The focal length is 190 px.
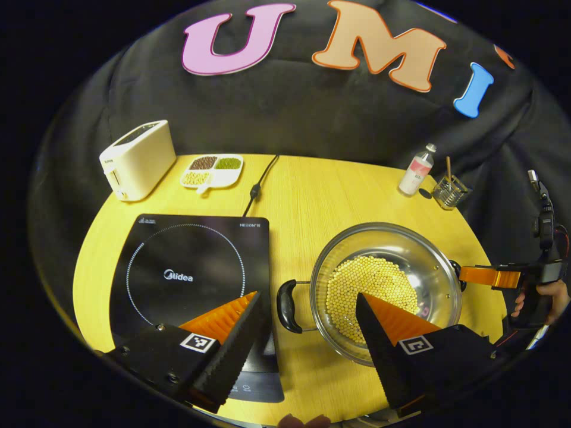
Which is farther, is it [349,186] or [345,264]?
[349,186]

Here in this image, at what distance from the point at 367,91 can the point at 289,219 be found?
420mm

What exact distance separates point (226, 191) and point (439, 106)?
678 mm

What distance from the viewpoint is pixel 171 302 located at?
0.197 m

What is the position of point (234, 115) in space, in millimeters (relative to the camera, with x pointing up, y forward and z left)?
(301, 438, 148)

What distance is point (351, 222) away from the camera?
1.295ft

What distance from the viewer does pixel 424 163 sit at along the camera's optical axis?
386mm

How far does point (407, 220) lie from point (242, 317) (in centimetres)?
45.8

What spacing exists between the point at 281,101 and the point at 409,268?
51.7cm

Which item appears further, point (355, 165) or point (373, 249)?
point (355, 165)

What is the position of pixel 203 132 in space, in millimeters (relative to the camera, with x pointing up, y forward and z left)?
(267, 476, 247)

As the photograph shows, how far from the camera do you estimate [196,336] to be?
0.070 metres

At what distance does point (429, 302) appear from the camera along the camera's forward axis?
8.91 inches

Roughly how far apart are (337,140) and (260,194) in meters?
0.294

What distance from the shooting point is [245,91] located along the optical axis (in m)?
0.383

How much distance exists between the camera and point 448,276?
0.710ft

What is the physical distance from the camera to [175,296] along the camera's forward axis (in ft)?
0.675

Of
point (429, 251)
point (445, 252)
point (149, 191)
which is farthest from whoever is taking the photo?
point (149, 191)

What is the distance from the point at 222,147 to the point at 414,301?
642 mm

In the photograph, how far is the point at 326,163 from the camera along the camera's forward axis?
1.840 feet

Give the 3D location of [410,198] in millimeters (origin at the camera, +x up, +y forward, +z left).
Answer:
(55, 480, -372)

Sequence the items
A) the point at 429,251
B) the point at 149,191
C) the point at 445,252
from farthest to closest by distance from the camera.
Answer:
1. the point at 149,191
2. the point at 445,252
3. the point at 429,251

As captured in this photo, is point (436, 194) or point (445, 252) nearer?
point (445, 252)
